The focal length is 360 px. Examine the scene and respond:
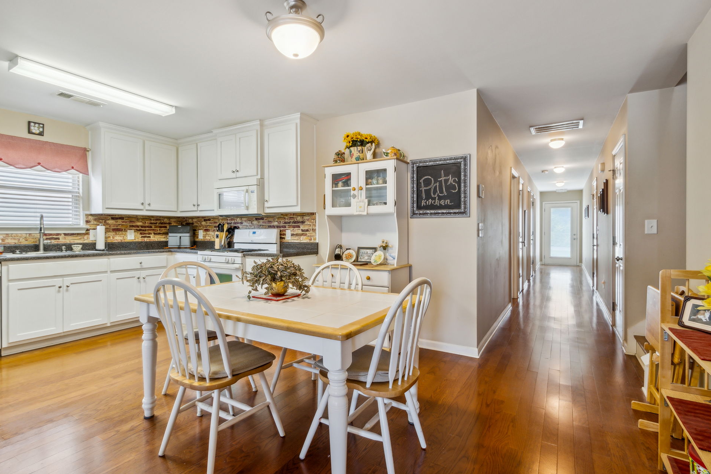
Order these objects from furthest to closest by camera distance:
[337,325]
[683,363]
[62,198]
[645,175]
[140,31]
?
1. [62,198]
2. [645,175]
3. [140,31]
4. [683,363]
5. [337,325]

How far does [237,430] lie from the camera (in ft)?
6.96

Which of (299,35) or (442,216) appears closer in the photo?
(299,35)

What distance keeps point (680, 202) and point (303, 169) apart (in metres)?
3.60

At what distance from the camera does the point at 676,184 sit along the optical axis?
320 centimetres

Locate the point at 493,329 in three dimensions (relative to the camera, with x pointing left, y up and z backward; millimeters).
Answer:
(-1568, -1046, -4141)

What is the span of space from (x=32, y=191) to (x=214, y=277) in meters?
2.94

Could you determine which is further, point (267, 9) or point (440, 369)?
point (440, 369)

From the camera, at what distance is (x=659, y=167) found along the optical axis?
3251mm

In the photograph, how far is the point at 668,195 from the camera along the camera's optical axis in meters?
3.24

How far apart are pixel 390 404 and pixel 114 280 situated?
3.62 meters

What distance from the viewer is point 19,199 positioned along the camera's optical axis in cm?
388

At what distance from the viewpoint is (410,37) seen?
241 cm

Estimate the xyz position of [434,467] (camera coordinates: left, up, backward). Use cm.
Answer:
(-39, -113, -180)

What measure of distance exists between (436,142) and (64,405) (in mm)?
3612

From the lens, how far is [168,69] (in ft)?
9.34

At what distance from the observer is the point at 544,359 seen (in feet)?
10.8

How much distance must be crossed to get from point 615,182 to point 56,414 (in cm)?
554

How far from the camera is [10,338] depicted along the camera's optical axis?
3.32 meters

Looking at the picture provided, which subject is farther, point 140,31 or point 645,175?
point 645,175

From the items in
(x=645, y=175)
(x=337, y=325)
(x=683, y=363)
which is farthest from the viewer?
(x=645, y=175)

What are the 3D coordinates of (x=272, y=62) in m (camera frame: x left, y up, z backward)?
(0.64, 1.35, -2.75)

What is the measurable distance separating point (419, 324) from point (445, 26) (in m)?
1.86
